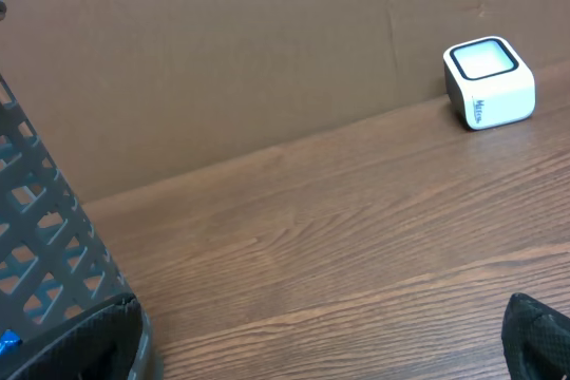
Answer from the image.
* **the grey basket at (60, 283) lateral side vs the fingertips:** left
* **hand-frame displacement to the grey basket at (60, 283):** 14.9 cm left; 6.3 cm down; 8.3 cm forward
